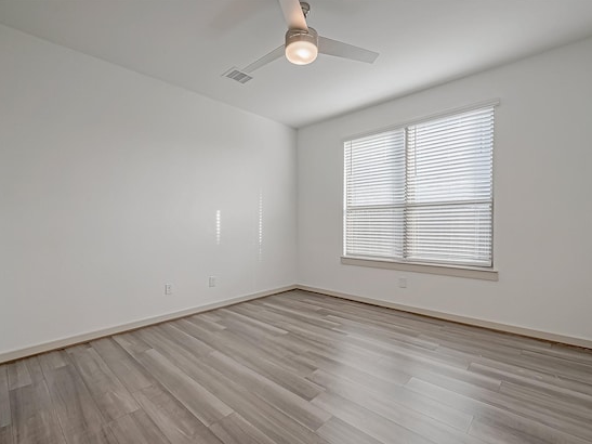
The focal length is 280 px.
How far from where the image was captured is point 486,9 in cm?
217

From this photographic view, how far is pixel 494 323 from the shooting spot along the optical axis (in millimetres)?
2991

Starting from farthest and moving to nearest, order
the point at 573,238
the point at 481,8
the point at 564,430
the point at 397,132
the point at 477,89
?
the point at 397,132 > the point at 477,89 > the point at 573,238 > the point at 481,8 > the point at 564,430

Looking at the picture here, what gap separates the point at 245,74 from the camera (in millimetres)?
3070

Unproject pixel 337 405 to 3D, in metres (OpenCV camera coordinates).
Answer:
(0.25, 1.12, 1.73)

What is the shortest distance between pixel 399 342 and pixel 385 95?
2.91 m

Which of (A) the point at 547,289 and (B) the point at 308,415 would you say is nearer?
(B) the point at 308,415

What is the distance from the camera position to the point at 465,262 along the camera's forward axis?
321cm

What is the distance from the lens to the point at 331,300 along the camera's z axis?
418 cm

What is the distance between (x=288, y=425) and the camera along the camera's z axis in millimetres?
1554

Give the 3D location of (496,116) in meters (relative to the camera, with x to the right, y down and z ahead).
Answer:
(2.07, -1.09, 3.00)

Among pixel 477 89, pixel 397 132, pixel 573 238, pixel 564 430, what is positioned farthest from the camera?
pixel 397 132

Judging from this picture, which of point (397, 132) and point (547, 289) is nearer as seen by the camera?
point (547, 289)

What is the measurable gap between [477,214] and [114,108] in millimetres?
4014

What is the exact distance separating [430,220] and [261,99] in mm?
2630

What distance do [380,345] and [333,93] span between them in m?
2.92

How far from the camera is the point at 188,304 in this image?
3.47 m

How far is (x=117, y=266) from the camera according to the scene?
9.51 feet

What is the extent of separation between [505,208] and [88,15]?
4.11 m

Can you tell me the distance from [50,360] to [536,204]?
15.0ft

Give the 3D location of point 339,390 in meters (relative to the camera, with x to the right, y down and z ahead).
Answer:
(0.29, 1.12, 1.89)

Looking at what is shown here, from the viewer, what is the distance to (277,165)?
464 cm

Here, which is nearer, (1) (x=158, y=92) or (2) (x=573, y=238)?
(2) (x=573, y=238)
